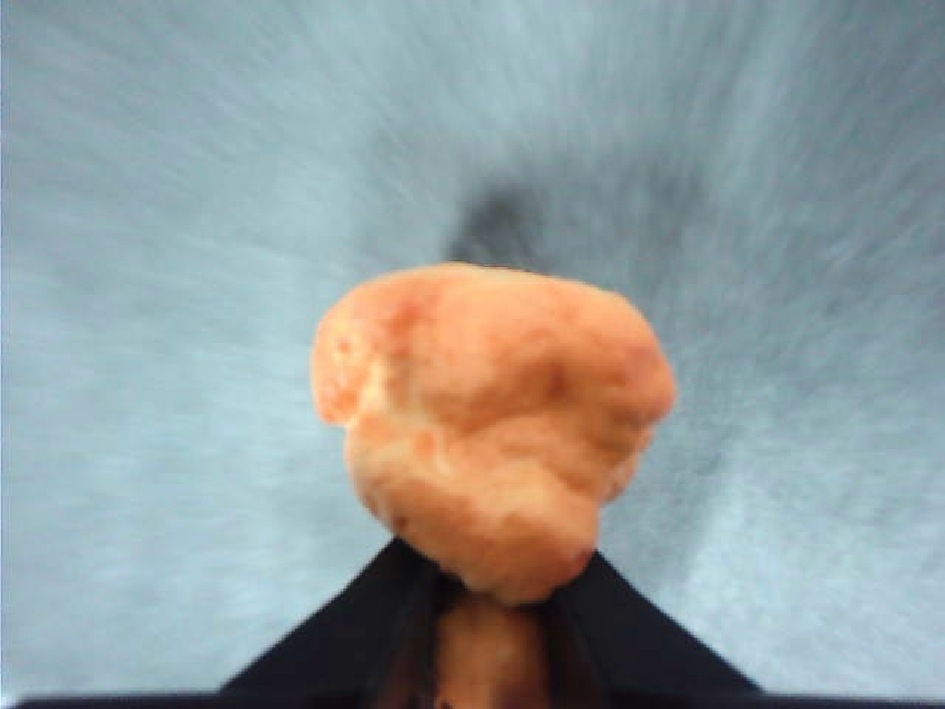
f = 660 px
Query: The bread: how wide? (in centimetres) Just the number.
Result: 5.1
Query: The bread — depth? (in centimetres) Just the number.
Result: 8.8
